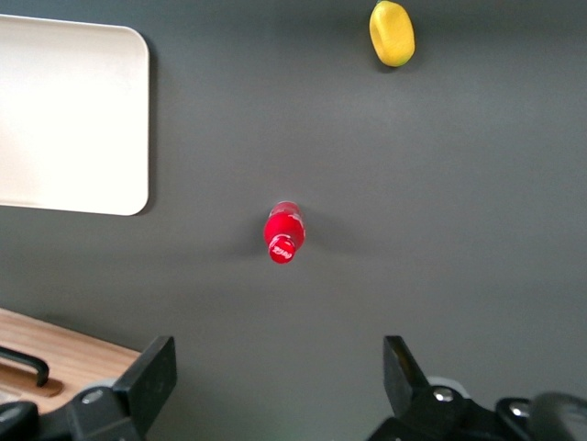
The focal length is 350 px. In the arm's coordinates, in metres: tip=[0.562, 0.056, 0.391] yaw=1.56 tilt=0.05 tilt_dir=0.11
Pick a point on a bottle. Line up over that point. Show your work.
Bottle: pixel (284, 233)
Where the gripper would land: (288, 232)
Offset right in the image ≈ -0.004 m
Offset up in the image ≈ 0.000 m
Image right, in the arm's axes = (cos(yaw), sin(yaw)) = (cos(1.56), sin(1.56)) = (0.011, 1.000)
Image up, in the arm's axes = (-sin(yaw), cos(yaw)) = (-1.000, 0.011)
Move = offset right * image right + offset up * image up = -0.004 * (0.011, 1.000) + 0.000 * (-1.000, 0.011) = (0.000, -0.004) m
Target = tip + move = (0.562, 0.056) + (0.000, -0.004) = (0.562, 0.052) m
Length of the move = sqrt(0.000^2 + (-0.004)^2) = 0.004 m
Lined up before moving (within 0.02 m)? 0.004 < 0.02, so yes
